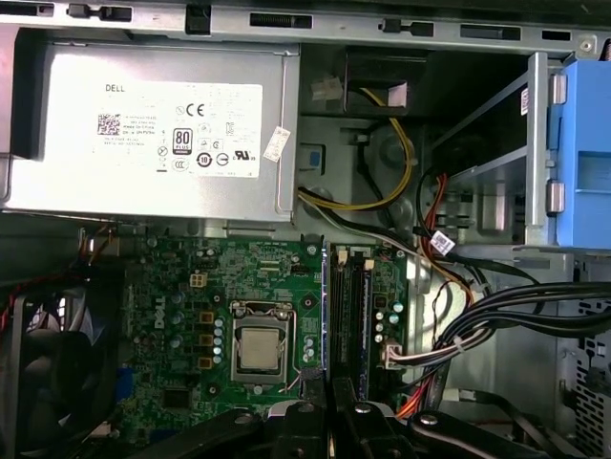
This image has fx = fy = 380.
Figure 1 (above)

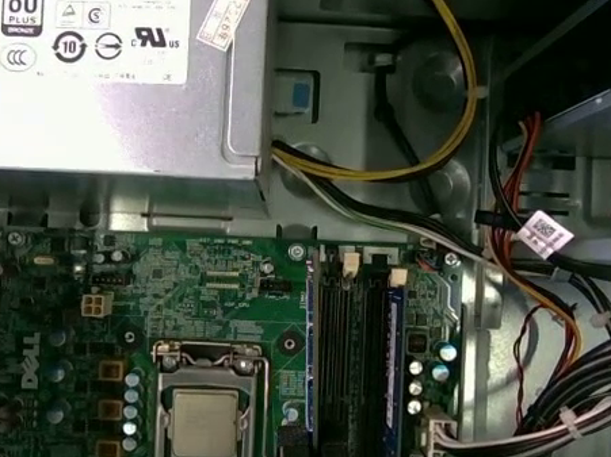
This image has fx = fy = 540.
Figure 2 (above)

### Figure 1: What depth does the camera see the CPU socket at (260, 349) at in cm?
Approx. 30.3 cm

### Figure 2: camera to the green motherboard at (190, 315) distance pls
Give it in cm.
Approx. 24.8 cm

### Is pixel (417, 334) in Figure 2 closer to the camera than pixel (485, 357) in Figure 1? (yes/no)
Yes

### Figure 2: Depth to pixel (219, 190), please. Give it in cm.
Approx. 13.5 cm

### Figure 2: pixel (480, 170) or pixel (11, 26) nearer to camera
Pixel (11, 26)

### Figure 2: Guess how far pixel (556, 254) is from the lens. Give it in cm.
Approx. 18.4 cm

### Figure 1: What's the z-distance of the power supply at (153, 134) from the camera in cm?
Approx. 17.1 cm

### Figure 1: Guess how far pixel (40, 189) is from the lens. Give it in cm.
Approx. 17.1 cm

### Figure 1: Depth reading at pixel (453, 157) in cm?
Approx. 26.4 cm

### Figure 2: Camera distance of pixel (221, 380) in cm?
Approx. 24.3 cm

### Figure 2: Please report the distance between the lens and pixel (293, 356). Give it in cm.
Approx. 25.0 cm

